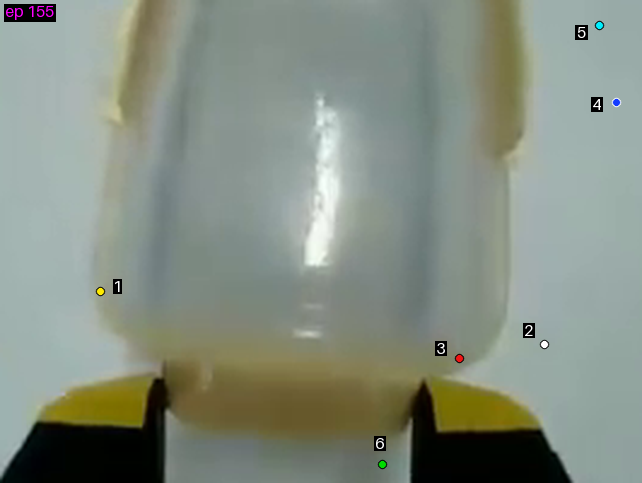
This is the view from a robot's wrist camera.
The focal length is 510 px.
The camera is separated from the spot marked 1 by 19.1 centimetres.
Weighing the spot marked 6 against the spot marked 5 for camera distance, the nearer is the spot marked 6.
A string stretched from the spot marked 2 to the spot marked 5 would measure 16.1 centimetres.
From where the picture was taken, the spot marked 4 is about 21.3 centimetres away.
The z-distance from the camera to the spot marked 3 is 18.5 centimetres.
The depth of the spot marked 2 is 19.8 centimetres.
